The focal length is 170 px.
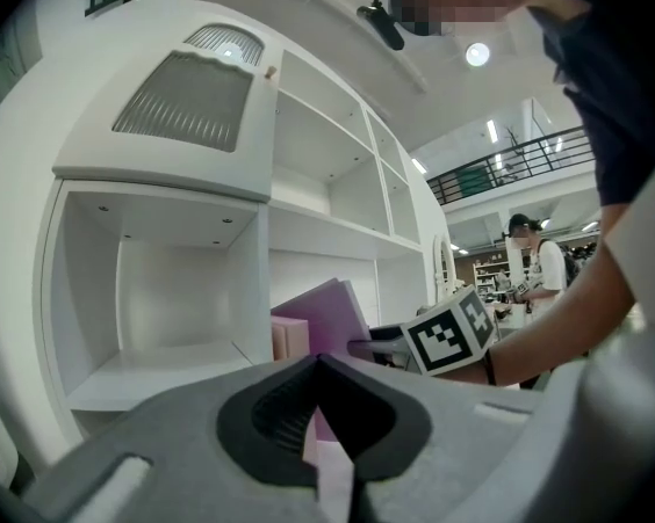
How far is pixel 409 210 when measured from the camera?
75.3 cm

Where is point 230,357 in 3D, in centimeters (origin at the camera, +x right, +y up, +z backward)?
(-16.9, -16.9, -25.5)

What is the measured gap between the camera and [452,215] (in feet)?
11.467

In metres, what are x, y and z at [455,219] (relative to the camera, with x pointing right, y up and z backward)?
(2.872, 0.958, -3.443)

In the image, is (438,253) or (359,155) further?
(438,253)

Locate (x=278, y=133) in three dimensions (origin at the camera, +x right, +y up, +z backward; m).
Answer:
(-0.138, 0.375, -0.439)

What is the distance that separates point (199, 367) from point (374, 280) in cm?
80.7

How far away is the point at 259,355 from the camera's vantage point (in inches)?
8.24

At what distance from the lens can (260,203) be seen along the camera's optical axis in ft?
0.783

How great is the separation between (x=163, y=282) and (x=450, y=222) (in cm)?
462.2

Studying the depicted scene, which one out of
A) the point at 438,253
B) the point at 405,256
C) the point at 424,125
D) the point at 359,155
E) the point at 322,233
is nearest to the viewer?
the point at 322,233

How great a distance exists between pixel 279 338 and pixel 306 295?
0.106 m

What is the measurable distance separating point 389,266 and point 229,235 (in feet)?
2.363

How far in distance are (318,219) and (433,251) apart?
1.627m

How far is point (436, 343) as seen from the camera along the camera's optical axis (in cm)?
15.0

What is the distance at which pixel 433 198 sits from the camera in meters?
2.056

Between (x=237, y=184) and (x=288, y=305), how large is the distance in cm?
23.3

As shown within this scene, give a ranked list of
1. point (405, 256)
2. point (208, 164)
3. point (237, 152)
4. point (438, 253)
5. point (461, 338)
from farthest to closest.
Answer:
1. point (438, 253)
2. point (405, 256)
3. point (237, 152)
4. point (208, 164)
5. point (461, 338)

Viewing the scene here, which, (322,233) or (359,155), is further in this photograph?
(359,155)

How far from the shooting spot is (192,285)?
37.1cm

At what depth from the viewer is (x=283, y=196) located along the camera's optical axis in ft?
1.878

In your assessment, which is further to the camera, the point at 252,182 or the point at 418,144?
the point at 418,144

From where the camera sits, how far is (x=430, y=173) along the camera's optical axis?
418.8cm
